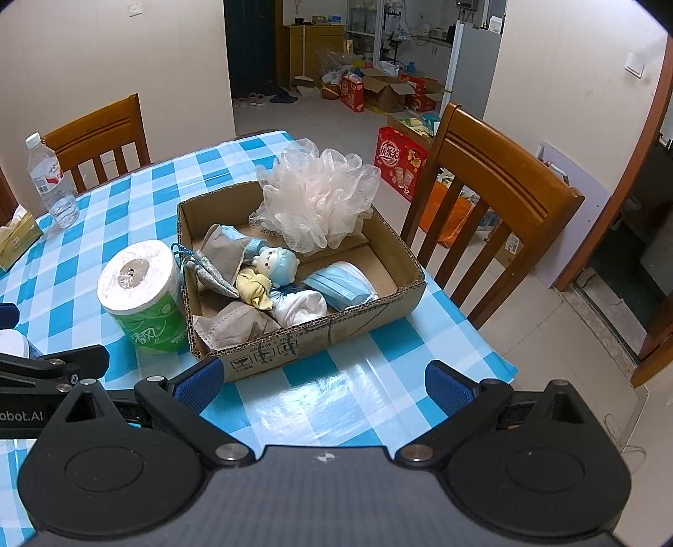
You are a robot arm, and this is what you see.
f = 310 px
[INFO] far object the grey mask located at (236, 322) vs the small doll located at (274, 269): the small doll
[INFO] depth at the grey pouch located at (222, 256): 37 cm
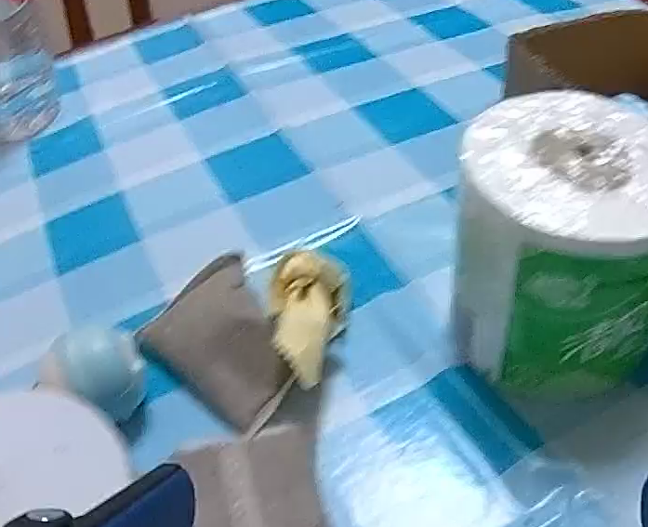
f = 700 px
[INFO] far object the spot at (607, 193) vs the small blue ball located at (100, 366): the small blue ball located at (100, 366)
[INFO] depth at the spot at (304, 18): 61 cm
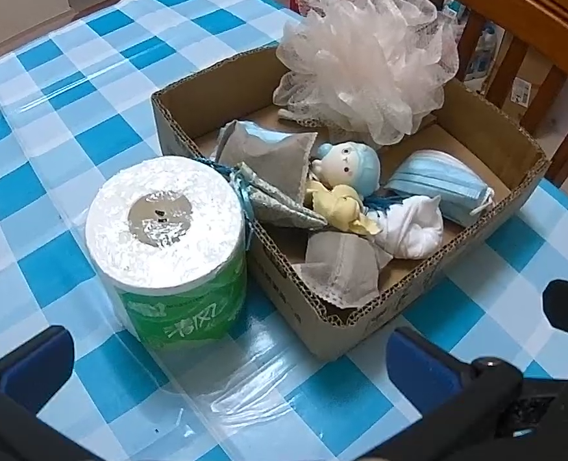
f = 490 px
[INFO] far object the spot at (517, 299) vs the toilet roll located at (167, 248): the spot at (517, 299)
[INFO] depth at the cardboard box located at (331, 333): 29 cm
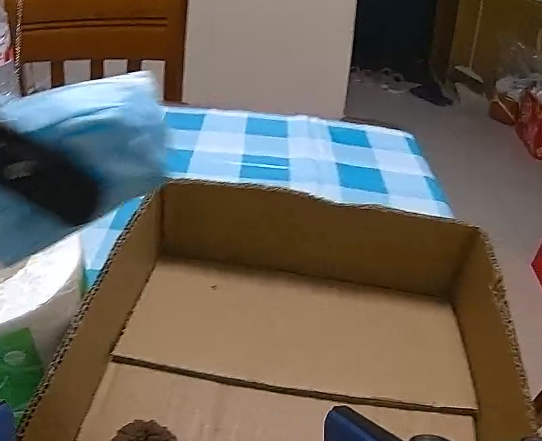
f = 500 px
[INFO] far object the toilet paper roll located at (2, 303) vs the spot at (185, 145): the spot at (185, 145)
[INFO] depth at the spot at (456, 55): 347 cm
